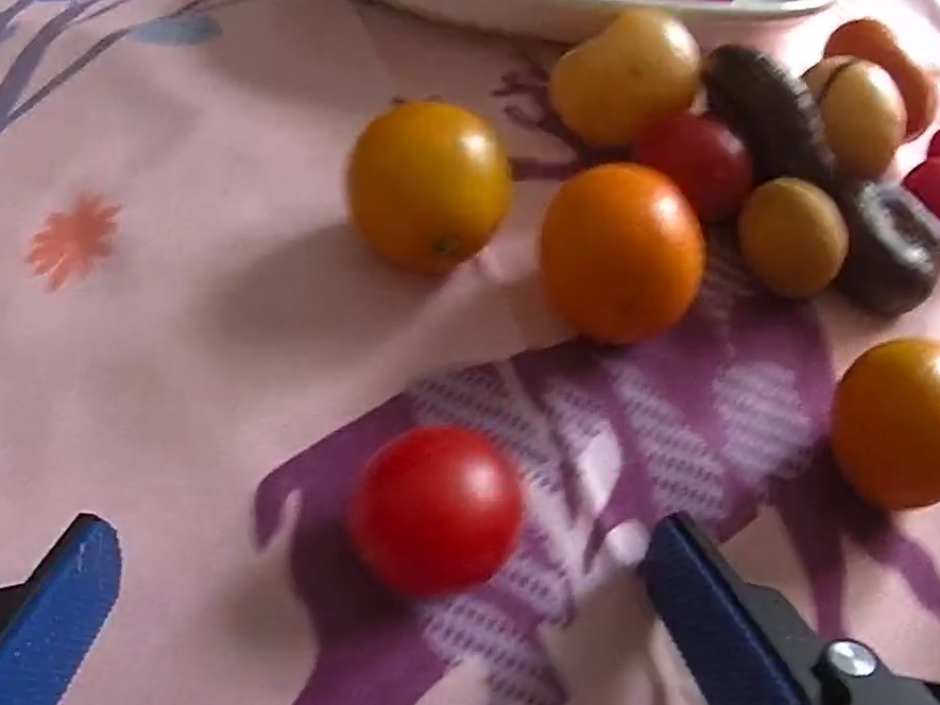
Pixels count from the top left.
Q1. Which side of the image is free of the large orange @ column 622, row 238, left or right?
A1. left

Q2. To correct an aim that landed on the large orange @ column 622, row 238 when the cherry tomato @ column 433, row 506 was the target, which way in the image should it move, left or right?
A2. left

